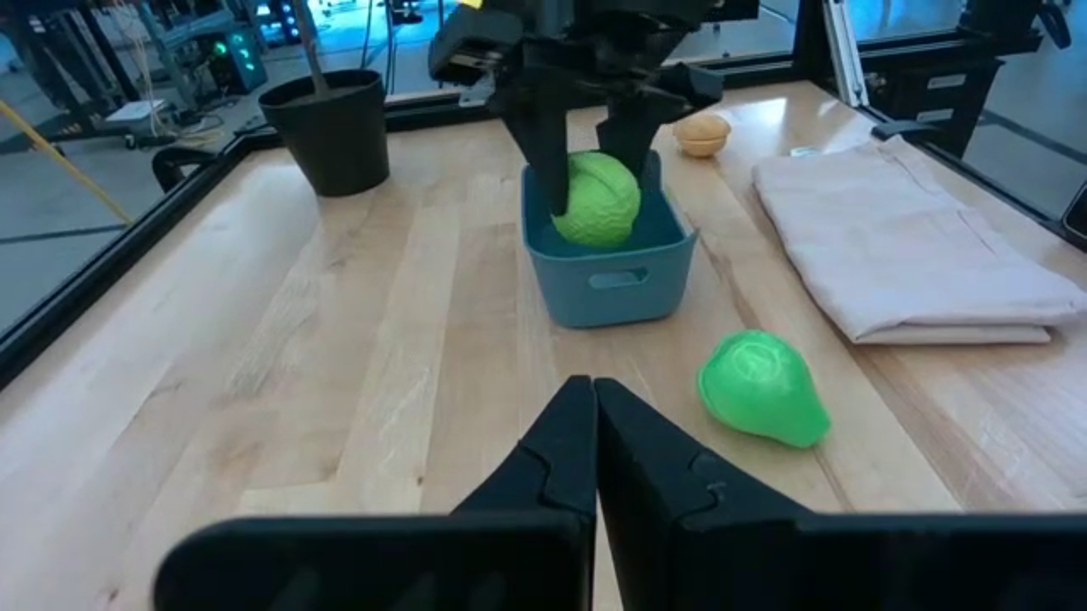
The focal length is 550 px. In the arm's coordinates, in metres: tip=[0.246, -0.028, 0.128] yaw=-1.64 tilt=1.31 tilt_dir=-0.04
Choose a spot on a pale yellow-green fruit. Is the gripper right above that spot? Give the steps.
Pale yellow-green fruit: pixel (598, 197)
Spot straight below the gripper: below the image
Gap right in the image ≈ 0.013 m
Gap up in the image ≈ 0.209 m
Image right, in the arm's axes = (cos(yaw), sin(yaw)) = (cos(-1.64), sin(-1.64)) = (-0.069, -0.998)
Image up, in the arm's axes = (-sin(yaw), cos(yaw)) = (0.998, -0.069)
Move = gap right × image right + gap up × image up = 0.013 × (-0.069, -0.998) + 0.209 × (0.998, -0.069) = (0.208, -0.027) m
Goal = tip + move = (0.246, -0.028) + (0.208, -0.027) = (0.454, -0.055) m
Distance to move = √(0.208² + (-0.027)²) = 0.210 m
Lined up (within 0.02 m)? 0.210 ≥ 0.02, so no
